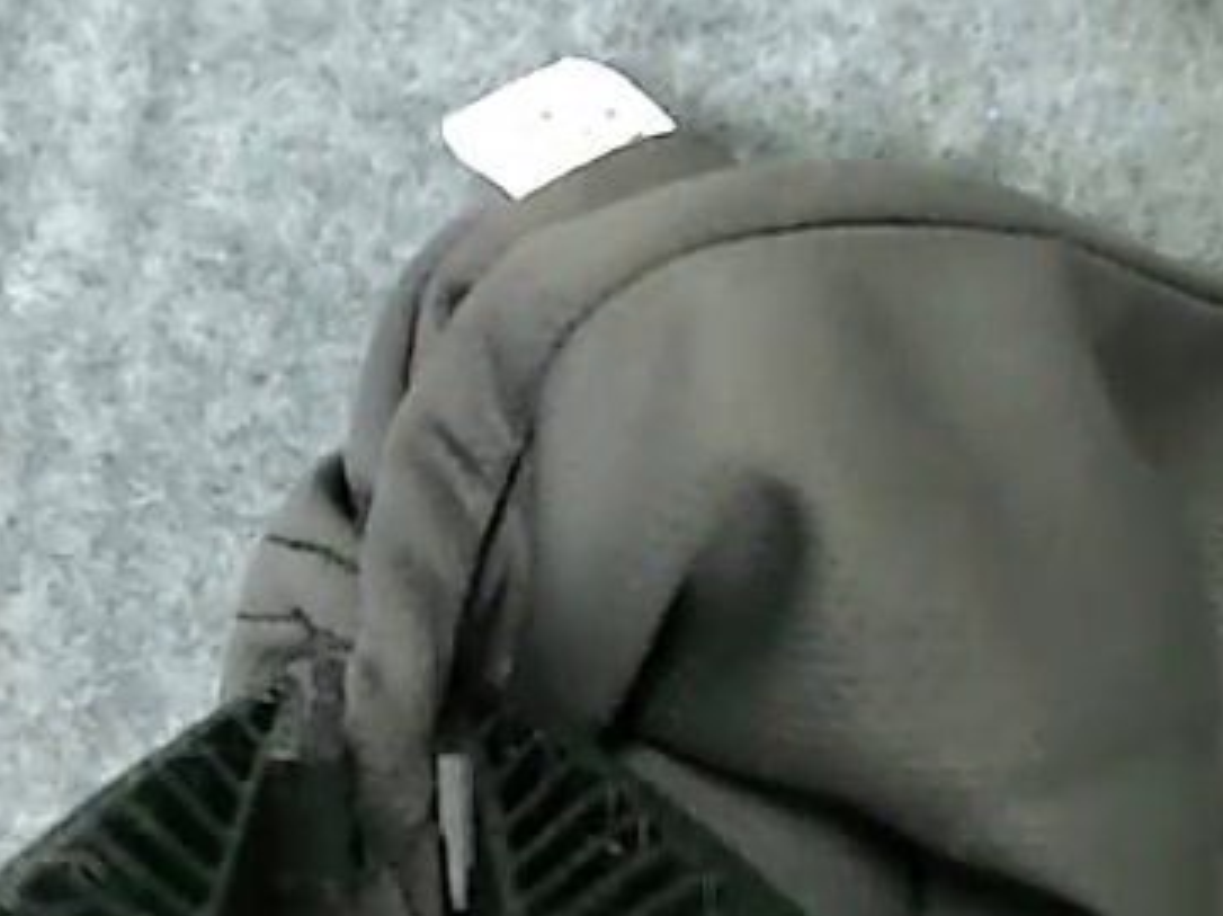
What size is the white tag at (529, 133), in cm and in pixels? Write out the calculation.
Physical span: about 1.7 cm
Edges: (465, 162), (638, 86)
Span in pixels = sqrt((638 - 465)^2 + (162 - 86)^2) = 189 px
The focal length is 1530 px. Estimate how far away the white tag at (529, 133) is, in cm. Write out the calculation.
Distance = focal length * physical span / span in pixels = 1530 * 1.7 / 189 = 13.8 cm
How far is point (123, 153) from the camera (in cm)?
13.9
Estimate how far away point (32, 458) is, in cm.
14.0
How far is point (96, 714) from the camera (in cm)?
14.2
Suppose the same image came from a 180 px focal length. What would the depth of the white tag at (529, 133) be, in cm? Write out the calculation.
Distance = focal length * physical span / span in pixels = 180 * 1.7 / 189 = 1.6 cm
